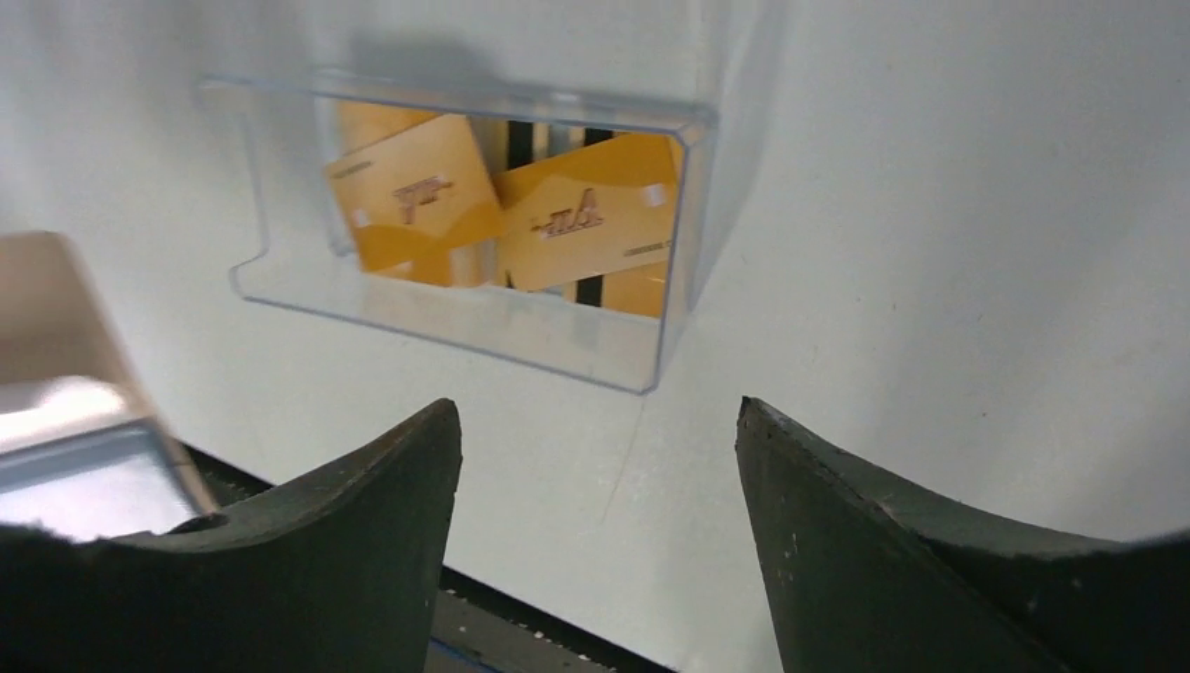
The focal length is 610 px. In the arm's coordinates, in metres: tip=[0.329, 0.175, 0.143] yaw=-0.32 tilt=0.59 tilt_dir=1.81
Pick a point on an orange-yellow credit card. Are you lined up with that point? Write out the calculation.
Orange-yellow credit card: at (588, 202)
Spot straight below the gripper: (698, 272)
Gap right in the image ≈ -0.047 m
Gap up in the image ≈ 0.029 m
Image right, in the arm's axes = (cos(yaw), sin(yaw)) = (cos(-0.32), sin(-0.32)) = (0.949, -0.315)
Image up, in the arm's axes = (-sin(yaw), cos(yaw)) = (0.315, 0.949)
Move = gap right · image right + gap up · image up = -0.047 · (0.949, -0.315) + 0.029 · (0.315, 0.949) = (-0.035, 0.042) m
Target = tip + move = (0.329, 0.175) + (-0.035, 0.042) = (0.294, 0.217) m
Distance to move = √((-0.035)² + 0.042²) = 0.055 m
Lined up (within 0.02 m)? 0.055 ≥ 0.02, so no
